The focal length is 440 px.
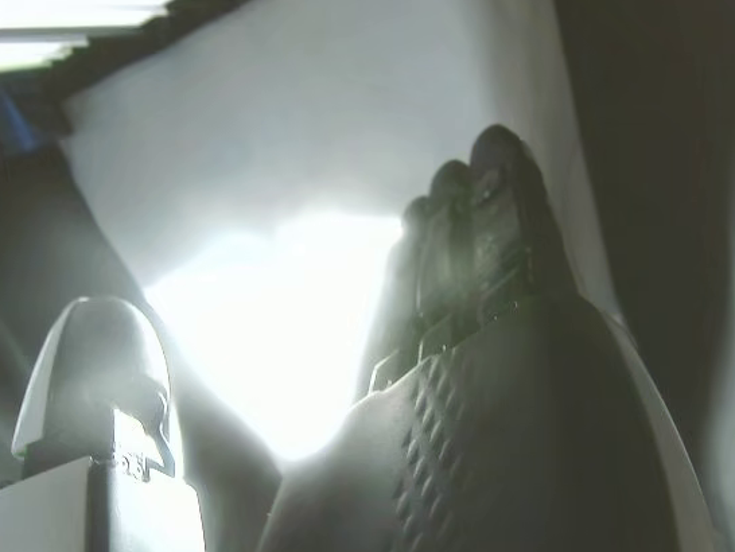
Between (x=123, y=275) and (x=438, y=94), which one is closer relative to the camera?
(x=438, y=94)

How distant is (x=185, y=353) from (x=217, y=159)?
0.30 meters

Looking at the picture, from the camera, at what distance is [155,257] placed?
0.56m

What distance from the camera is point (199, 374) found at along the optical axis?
0.65 metres

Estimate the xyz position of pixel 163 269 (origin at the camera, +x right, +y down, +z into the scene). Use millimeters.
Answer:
(-256, -7, 565)

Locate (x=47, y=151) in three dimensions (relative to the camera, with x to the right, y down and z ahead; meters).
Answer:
(-0.374, -0.145, 0.535)

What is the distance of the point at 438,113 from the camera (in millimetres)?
377

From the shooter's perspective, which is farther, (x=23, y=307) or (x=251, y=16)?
(x=23, y=307)

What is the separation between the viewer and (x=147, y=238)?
1.808 ft

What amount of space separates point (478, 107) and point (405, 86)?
61 mm

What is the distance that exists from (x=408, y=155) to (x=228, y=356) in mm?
377

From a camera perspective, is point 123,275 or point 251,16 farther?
point 123,275

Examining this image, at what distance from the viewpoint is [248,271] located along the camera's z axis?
1.726 feet

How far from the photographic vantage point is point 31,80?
47.5cm

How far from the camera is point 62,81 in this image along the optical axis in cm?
48.3

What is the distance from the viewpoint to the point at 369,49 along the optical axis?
36.9 cm

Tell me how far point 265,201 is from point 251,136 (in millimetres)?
64

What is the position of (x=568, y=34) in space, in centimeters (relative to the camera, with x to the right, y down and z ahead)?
(18.2, -21.8, 41.3)

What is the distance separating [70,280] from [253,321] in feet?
0.95

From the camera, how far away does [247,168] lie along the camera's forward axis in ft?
1.52

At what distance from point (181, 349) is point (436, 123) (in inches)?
18.59
